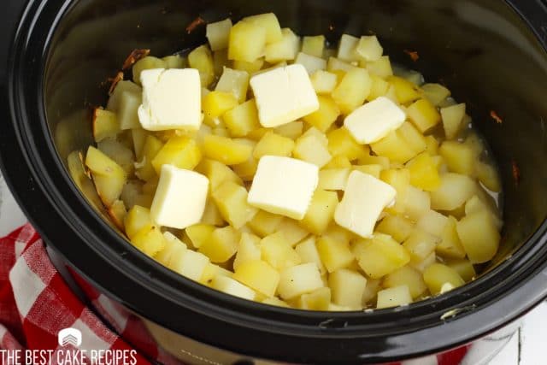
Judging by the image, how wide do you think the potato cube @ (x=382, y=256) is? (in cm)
2.5
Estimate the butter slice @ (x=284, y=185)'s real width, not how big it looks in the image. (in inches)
1.3
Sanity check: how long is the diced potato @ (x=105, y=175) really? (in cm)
2.9
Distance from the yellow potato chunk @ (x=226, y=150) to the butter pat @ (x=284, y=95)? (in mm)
42
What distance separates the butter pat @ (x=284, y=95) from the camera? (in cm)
59.2
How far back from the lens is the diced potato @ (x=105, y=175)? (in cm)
58.1
